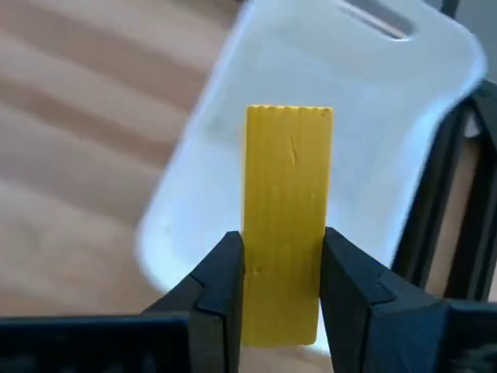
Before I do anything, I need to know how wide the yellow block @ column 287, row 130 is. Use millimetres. 22 millimetres.
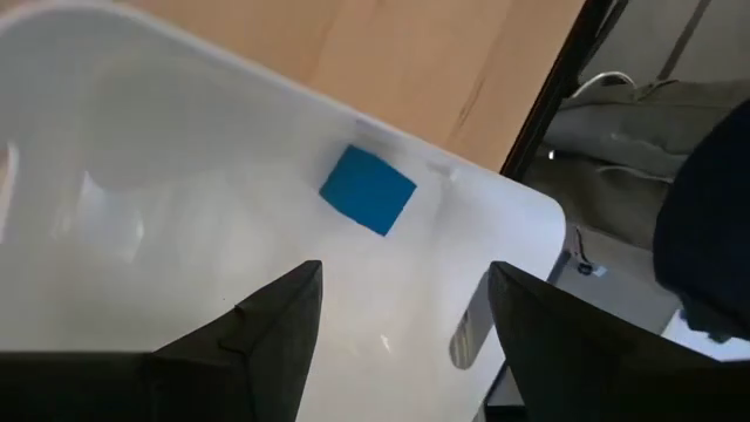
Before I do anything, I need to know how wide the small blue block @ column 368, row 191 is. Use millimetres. 40 millimetres.
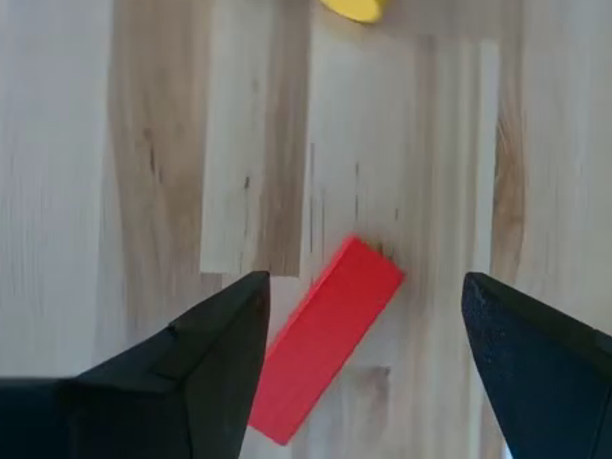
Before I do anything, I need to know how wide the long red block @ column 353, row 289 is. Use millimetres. 29 millimetres.
